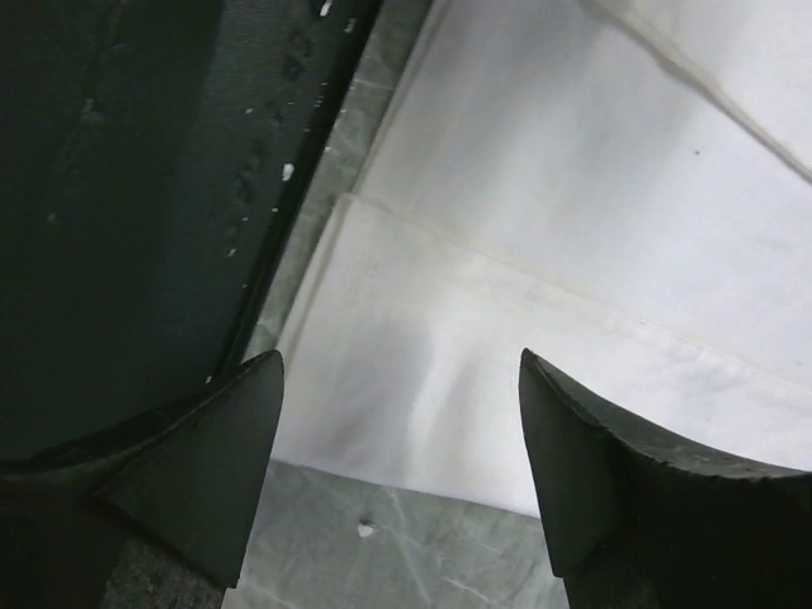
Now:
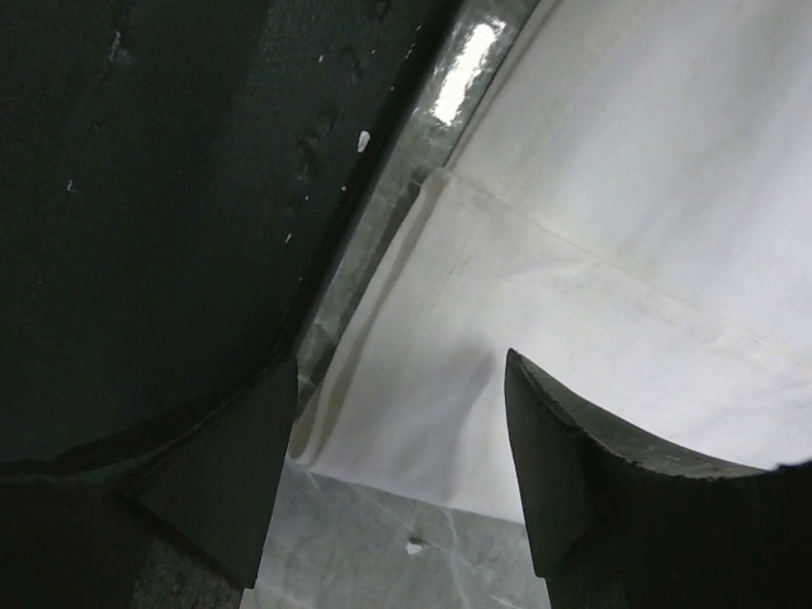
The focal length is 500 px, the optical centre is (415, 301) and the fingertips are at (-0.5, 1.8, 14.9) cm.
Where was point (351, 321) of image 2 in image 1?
[288, 320]
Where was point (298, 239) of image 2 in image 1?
[240, 252]
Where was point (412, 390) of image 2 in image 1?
[345, 378]
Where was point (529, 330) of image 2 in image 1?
[440, 323]
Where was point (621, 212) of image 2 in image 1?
[503, 220]
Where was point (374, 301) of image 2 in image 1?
[304, 303]
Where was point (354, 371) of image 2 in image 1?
[291, 363]
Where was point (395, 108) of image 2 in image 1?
[313, 145]
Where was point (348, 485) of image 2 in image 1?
[299, 470]
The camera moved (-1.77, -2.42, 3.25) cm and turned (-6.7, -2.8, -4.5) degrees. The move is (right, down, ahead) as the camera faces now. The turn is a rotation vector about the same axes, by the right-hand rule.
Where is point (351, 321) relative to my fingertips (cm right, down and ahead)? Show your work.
Same point in image 1: (288, 320)
Lens distortion: small
Without the rotation = (288, 320) rotated by (6.7, 2.8, 4.5) degrees = (315, 253)
Disparity in y = 253 − 321 = -68 px
Pixels from centre = 253 − 301 = -48 px
Depth = (focal length × move down − pixels from centre × move ahead) / disparity = (500 × (-2.42) − (-48) × 3.25) / (-68) = (-1210 − (-156)) / (-68) = -1054 / (-68) = 15.5 cm
Right of the camera = (x − centre x) × depth / focal length = (351 − 415) × 15.5 / 500 = -2.0 cm
Down from the camera = (y − centre y) × depth / focal length = (321 − 301) × 15.5 / 500 = 0.6 cm
From the fingertips = (right, down, depth) − fingertips = (-2.0, 0.6, 15.5) − (-0.5, 1.8, 14.9) = (-1.5, -1.2, 0.6) cm
Between the fingers? maybe
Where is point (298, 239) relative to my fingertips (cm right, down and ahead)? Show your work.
Same point in image 1: (240, 252)
Lens distortion: small
Without the rotation = (240, 252) rotated by (6.7, 2.8, 4.5) degrees = (270, 180)
Disparity in y = 180 − 239 = -59 px
Pixels from centre = 180 − 301 = -121 px
Depth = (focal length × move down − pixels from centre × move ahead) / disparity = (500 × (-2.42) − (-121) × 3.25) / (-59) = (-1210 − (-393.25)) / (-59) = -816.75 / (-59) = 13.8 cm
Right of the camera = (x − centre x) × depth / focal length = (298 − 415) × 13.8 / 500 = -3.2 cm
Down from the camera = (y − centre y) × depth / focal length = (239 − 301) × 13.8 / 500 = -1.7 cm
From the fingertips = (right, down, depth) − fingertips = (-3.2, -1.7, 13.8) − (-0.5, 1.8, 14.9) = (-2.7, -3.5, -1.1) cm
Between the fingers? no
